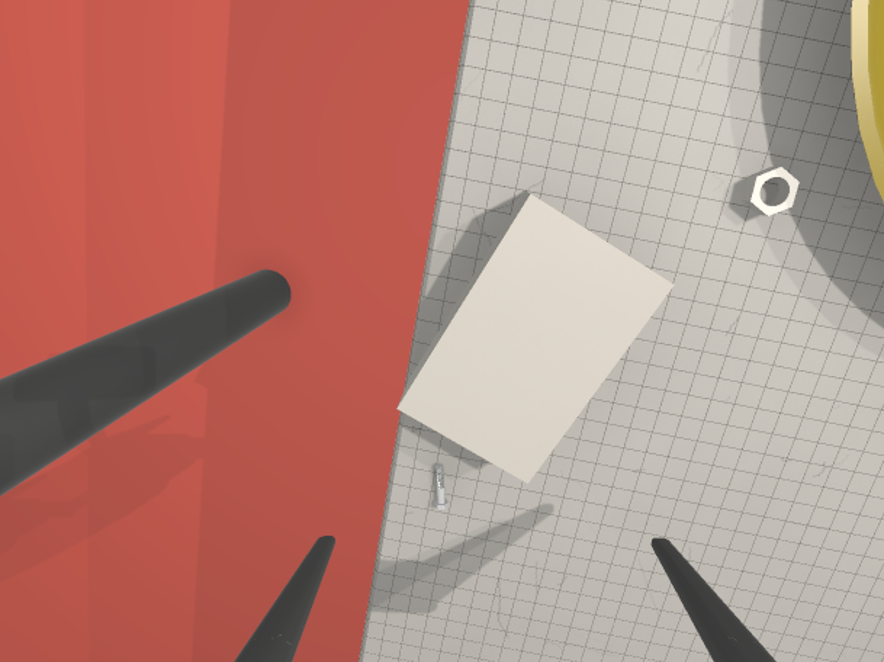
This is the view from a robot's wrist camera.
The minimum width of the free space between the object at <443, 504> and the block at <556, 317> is 2.3 cm.
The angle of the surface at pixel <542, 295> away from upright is 90 deg.
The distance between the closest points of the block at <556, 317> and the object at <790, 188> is 3.5 cm.
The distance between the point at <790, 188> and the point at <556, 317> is 8.2 cm.
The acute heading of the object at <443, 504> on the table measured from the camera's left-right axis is 87 deg.
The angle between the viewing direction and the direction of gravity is 17 deg.
